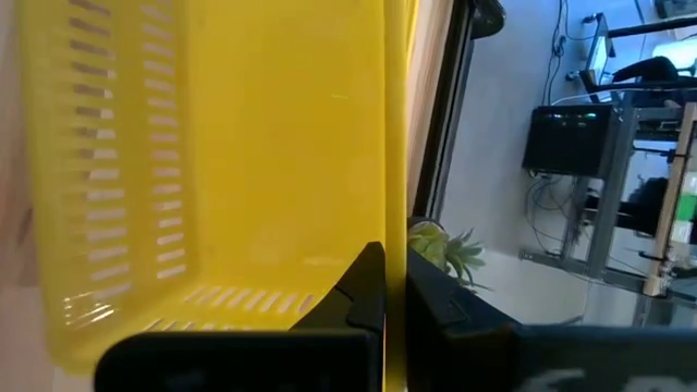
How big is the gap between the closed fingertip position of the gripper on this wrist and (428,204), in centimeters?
33.2

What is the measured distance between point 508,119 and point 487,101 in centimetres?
31.6

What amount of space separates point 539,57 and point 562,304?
2.315 meters

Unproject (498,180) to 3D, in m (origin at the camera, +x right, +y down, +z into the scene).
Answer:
(1.005, -0.115, 2.430)

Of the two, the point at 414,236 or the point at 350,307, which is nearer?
the point at 350,307

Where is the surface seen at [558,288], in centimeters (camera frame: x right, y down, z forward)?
(196.3, 87.0, 334.6)

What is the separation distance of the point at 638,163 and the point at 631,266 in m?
0.768

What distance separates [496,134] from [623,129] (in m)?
0.759

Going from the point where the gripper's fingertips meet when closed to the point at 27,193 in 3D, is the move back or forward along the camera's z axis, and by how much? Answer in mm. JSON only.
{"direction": "forward", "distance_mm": 88}

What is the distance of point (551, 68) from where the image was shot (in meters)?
2.649

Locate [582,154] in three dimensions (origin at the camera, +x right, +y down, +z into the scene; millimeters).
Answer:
(1517, -283, 2315)

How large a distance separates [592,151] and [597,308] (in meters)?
2.245

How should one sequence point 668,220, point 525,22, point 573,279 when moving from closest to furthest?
point 668,220, point 525,22, point 573,279

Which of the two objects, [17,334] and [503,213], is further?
[503,213]

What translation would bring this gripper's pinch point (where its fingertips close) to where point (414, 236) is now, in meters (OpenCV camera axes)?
(0.047, 0.019, 0.220)

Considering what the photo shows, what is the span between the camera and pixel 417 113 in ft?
1.398

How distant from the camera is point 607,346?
35 millimetres

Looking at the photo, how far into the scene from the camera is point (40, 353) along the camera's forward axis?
211 millimetres

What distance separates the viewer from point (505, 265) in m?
2.659

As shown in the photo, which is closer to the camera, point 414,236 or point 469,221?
point 414,236

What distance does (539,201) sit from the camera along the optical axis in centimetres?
290.9

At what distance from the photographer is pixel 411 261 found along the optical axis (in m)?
0.089

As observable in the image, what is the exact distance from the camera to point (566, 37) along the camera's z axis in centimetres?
265.4

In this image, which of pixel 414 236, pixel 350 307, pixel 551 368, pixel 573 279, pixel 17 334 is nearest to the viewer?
pixel 551 368

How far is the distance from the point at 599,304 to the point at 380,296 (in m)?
4.533

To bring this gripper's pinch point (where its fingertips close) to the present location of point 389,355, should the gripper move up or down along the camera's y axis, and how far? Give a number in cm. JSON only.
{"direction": "down", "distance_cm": 1.9}

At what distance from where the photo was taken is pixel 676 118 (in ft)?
7.022
